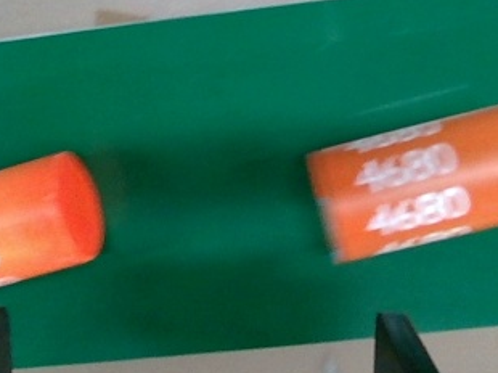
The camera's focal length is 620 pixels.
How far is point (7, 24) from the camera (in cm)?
33.6
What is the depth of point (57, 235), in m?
0.219
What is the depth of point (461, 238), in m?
0.264
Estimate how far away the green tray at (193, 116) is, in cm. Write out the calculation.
True size ≈ 14.5 cm
Opposite edges: (220, 14), (250, 346)
Apparent size = √((250 - 220)² + (346 - 14)²) = 333 px
Distance = focal length × true size / apparent size = 620 × 14.5 / 333 = 27.0 cm
